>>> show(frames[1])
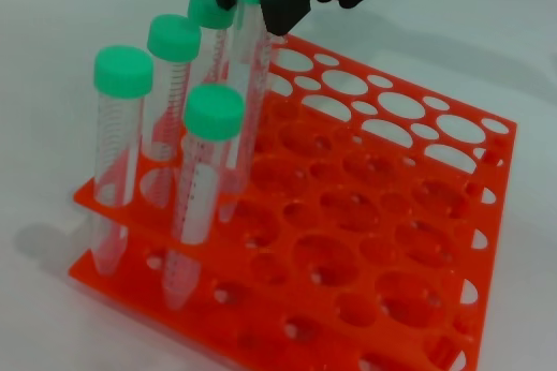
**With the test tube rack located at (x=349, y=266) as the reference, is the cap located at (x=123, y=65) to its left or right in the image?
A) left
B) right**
A)

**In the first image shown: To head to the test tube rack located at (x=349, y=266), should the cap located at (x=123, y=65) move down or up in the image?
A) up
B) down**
B)

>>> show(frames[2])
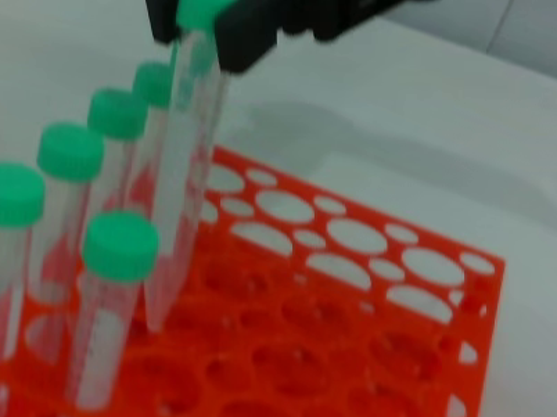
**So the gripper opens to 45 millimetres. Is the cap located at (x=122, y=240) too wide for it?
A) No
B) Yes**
A)

